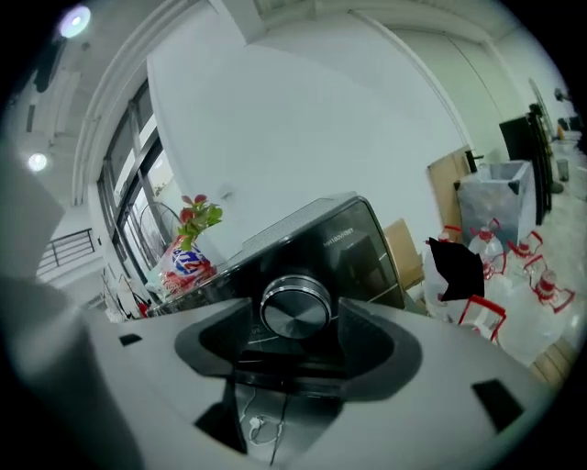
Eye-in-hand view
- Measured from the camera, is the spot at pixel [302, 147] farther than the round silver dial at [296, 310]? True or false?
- true
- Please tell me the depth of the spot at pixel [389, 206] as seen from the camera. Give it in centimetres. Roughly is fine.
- 80cm
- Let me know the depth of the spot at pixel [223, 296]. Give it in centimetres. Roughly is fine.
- 14cm
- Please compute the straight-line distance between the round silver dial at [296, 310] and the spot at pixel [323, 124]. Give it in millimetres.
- 1001mm
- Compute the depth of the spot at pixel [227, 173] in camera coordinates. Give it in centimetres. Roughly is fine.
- 89cm
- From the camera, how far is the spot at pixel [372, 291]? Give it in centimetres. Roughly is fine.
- 12cm
